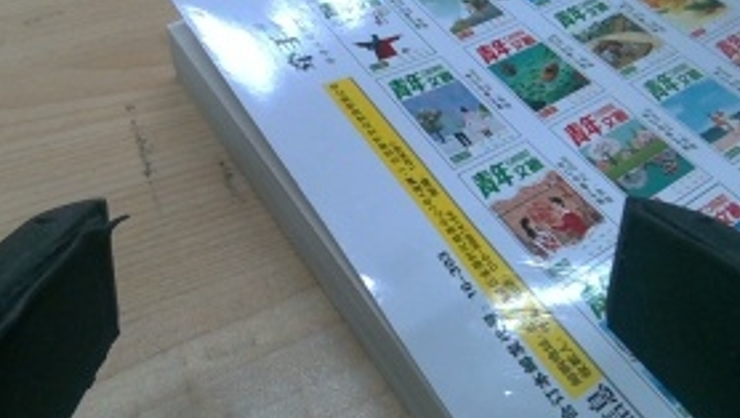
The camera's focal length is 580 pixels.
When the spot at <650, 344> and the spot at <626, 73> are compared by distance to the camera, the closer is the spot at <650, 344>.
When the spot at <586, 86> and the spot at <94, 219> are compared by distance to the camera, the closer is the spot at <94, 219>.
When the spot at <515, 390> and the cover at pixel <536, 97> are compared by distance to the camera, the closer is the spot at <515, 390>.
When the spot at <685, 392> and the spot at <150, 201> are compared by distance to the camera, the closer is the spot at <685, 392>.
